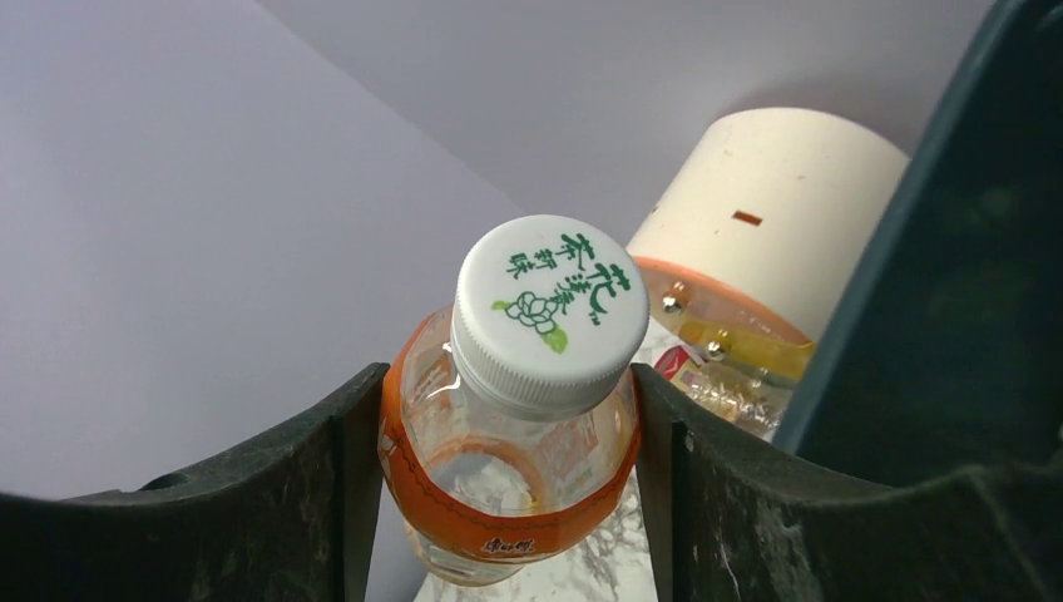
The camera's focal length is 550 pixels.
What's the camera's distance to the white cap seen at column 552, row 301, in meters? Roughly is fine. 0.09 m.
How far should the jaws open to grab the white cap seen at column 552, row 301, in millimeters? 32 mm.
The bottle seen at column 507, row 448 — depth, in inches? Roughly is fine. 4 in.
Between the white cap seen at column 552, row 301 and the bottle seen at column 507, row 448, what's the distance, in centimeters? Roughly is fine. 4 cm.
